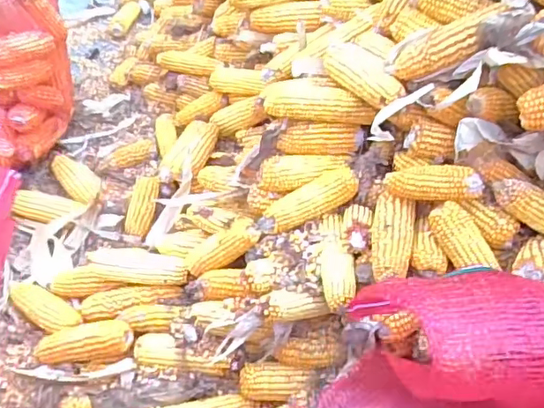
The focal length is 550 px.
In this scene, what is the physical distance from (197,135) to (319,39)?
326 mm

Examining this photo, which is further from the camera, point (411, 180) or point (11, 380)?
point (11, 380)

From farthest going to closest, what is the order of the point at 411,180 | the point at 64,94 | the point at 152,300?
the point at 64,94, the point at 152,300, the point at 411,180

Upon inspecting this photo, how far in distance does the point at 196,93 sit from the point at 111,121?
0.673 feet

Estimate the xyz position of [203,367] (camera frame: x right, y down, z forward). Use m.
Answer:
(-0.095, 0.228, 0.778)

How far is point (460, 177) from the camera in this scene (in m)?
0.649

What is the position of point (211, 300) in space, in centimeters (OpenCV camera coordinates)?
(-8.6, 13.7, 79.8)

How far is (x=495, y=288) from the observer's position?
501 mm

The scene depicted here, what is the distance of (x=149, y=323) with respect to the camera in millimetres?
832

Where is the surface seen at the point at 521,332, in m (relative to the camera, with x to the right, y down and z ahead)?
(0.209, 0.108, 0.450)

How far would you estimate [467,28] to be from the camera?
0.636 meters

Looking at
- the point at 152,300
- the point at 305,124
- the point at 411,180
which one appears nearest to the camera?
the point at 411,180

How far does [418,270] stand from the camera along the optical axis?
0.672 metres

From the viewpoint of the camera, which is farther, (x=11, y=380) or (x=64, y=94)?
(x=64, y=94)

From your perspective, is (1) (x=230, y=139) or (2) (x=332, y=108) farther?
(1) (x=230, y=139)

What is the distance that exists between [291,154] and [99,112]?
602 millimetres

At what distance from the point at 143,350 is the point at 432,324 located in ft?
1.587

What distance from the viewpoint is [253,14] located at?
102.4cm

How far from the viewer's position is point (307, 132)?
0.769 metres

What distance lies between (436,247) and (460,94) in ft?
0.611

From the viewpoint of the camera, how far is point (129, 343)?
811mm

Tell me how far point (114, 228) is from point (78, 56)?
59.9cm

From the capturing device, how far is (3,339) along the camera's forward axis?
0.899m
